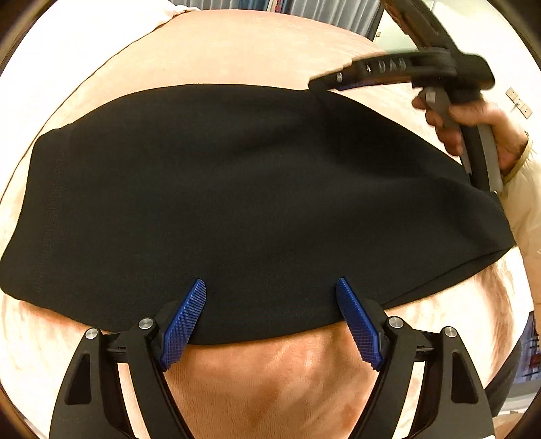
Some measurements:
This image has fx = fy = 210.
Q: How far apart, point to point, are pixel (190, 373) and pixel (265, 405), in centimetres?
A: 4.6 centimetres
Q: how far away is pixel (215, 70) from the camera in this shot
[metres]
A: 0.215 metres
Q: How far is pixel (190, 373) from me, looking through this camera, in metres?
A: 0.093 metres
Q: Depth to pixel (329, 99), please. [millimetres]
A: 167 millimetres
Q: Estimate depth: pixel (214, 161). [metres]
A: 0.141 metres
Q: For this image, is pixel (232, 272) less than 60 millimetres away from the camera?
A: no
